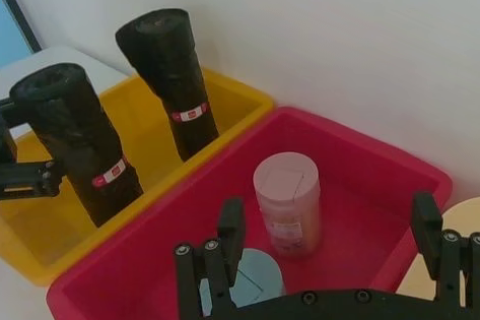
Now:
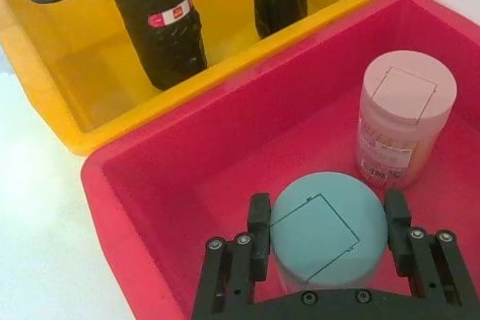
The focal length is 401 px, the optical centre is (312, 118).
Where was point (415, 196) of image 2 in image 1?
[320, 259]
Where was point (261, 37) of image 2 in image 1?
[183, 161]
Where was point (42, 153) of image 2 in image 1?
[3, 302]
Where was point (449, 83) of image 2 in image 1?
[312, 169]
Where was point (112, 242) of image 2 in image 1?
out of view
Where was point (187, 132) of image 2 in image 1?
[129, 248]
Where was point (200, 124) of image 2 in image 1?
[139, 240]
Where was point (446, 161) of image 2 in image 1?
[339, 226]
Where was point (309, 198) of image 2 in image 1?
hidden
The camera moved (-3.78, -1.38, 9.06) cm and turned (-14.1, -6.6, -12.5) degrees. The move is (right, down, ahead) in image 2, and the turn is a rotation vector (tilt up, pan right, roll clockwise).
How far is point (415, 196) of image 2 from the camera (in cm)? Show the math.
Same point in image 1: (320, 259)
Lens distortion: small
With the camera's turn undone = (320, 259) rotated by (14.1, 6.6, 12.5) degrees = (346, 159)
Disparity in x = 346 - 415 = -69 px
Pixels from centre = 346 - 312 = 34 px
Depth = (focal length * move right - pixels from centre * move ahead) / disparity = (401 * (-3.78) - 34 * 9.06) / (-69) = (-1515.78 - 308.04) / (-69) = -1823.82 / (-69) = 26.4 cm
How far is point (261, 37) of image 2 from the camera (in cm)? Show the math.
Same point in image 1: (183, 161)
Lens distortion: small
With the camera's turn undone = (183, 161) rotated by (14.1, 6.6, 12.5) degrees = (236, 39)
Disparity in x = 236 - 261 = -25 px
Pixels from centre = 236 - 312 = -76 px
Depth = (focal length * move right - pixels from centre * move ahead) / disparity = (401 * (-3.78) - (-76) * 9.06) / (-25) = (-1515.78 - (-688.56)) / (-25) = -827.22 / (-25) = 33.1 cm
